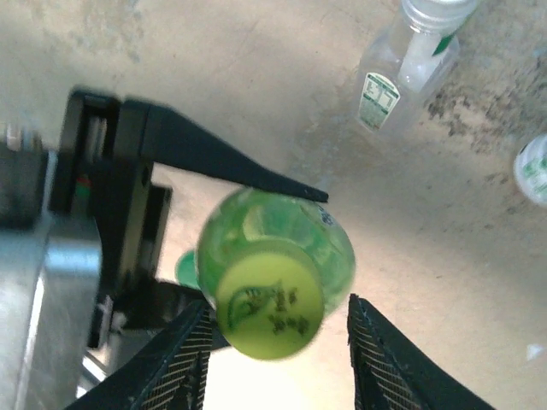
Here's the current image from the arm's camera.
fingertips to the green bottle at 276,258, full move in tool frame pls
0 centimetres to the left, 2 centimetres up and 0 centimetres back.

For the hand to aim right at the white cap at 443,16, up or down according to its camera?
Up.

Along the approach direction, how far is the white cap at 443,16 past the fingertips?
14 centimetres.

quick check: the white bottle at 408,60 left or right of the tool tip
Right.

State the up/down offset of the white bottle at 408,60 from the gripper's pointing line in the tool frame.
5 centimetres up.

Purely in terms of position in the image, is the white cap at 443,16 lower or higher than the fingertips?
Higher.

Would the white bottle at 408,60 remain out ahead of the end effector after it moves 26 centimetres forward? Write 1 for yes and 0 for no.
0

